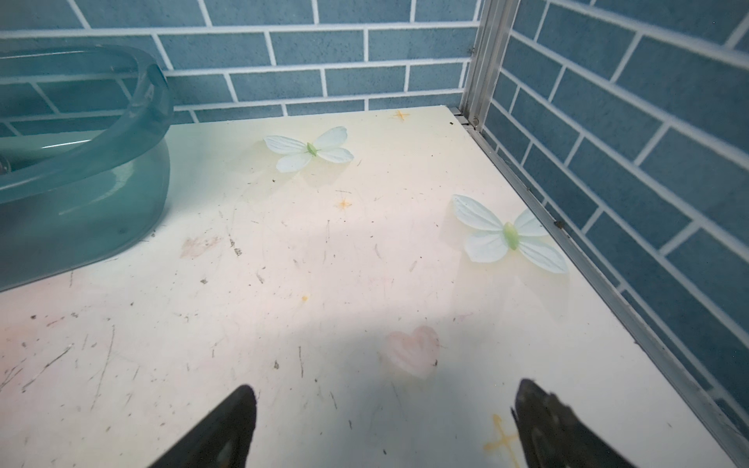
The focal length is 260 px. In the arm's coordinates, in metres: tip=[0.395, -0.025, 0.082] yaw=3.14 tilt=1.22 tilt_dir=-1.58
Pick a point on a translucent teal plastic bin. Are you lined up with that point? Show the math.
Translucent teal plastic bin: at (84, 155)
Going straight down, the gripper lands at: (376, 433)
Offset right in the image ≈ -0.178 m
Offset up in the image ≈ 0.114 m
Image right, in the arm's axes = (cos(yaw), sin(yaw)) = (cos(3.14), sin(3.14)) = (-1.000, 0.002)
Image up, in the arm's axes = (-sin(yaw), cos(yaw)) = (-0.002, -1.000)
Move = offset right × image right + offset up × image up = -0.178 × (-1.000, 0.002) + 0.114 × (-0.002, -1.000) = (0.178, -0.114) m
Goal = tip + move = (0.395, -0.025) + (0.178, -0.114) = (0.573, -0.139) m
Distance to move = √(0.178² + (-0.114)²) = 0.211 m
Lined up (within 0.02 m)? 0.211 ≥ 0.02, so no
